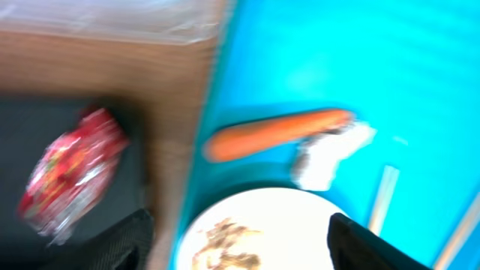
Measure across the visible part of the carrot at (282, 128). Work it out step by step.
Real size ≈ 13.3 cm
Edge pixels: (204, 150), (348, 111)
Size in pixels = √((348 − 204)² + (150 − 111)²) = 149 px
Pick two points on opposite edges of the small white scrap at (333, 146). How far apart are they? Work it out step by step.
Real size ≈ 8.1 cm
Edge pixels: (298, 185), (357, 121)
Size in pixels = √((357 − 298)² + (185 − 121)²) = 87 px
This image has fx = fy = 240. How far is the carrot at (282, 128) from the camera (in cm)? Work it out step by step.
Distance from the camera = focal length × real size ÷ size in pixels = 240 × 13.3 ÷ 149 = 21.4 cm
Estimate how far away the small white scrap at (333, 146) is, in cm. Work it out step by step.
Distance from the camera = focal length × real size ÷ size in pixels = 240 × 8.1 ÷ 87 = 22.3 cm
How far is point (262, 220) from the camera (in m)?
0.239
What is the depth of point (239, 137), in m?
0.205
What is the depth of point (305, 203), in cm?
22.7
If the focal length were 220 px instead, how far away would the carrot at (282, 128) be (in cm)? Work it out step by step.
Distance from the camera = focal length × real size ÷ size in pixels = 220 × 13.3 ÷ 149 = 19.6 cm
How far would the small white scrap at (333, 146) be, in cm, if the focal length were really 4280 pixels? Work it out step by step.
Distance from the camera = focal length × real size ÷ size in pixels = 4280 × 8.1 ÷ 87 = 398.5 cm
